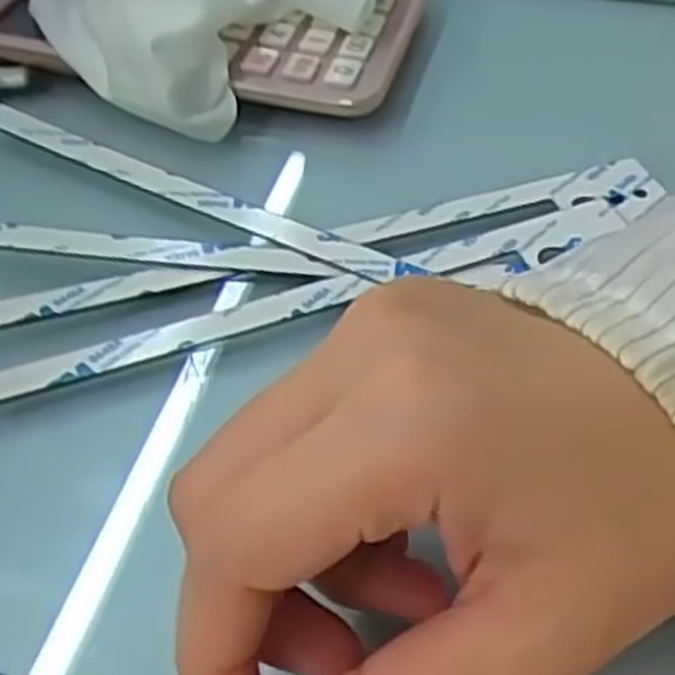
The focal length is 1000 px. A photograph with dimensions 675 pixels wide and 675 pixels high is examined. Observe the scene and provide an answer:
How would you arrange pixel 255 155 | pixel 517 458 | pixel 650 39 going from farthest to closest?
pixel 650 39 > pixel 255 155 > pixel 517 458

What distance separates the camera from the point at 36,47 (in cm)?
36.6

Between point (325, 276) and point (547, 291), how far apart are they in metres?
0.10

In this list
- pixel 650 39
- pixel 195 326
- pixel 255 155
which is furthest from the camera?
pixel 650 39

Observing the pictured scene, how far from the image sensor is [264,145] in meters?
0.37

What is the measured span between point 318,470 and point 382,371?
19mm

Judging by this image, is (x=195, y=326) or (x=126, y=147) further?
(x=126, y=147)

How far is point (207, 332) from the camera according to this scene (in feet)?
0.91

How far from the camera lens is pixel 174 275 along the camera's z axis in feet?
0.97

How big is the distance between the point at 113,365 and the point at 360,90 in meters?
0.14

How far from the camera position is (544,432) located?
0.530 ft

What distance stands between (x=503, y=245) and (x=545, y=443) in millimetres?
145

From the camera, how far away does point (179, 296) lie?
0.29 m

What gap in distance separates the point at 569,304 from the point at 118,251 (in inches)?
6.06

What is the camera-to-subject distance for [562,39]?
0.43 meters

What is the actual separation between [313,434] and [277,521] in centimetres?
1.6

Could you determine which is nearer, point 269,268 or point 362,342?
point 362,342

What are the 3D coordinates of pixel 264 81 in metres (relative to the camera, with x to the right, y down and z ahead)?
(-0.026, -0.091, 0.355)

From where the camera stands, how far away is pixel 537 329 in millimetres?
187

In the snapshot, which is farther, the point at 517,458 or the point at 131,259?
the point at 131,259

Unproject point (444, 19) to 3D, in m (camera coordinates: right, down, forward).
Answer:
(0.047, -0.139, 0.431)

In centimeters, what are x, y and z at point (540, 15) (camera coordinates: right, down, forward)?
(8.8, -14.0, 42.8)

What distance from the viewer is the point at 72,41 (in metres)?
0.36
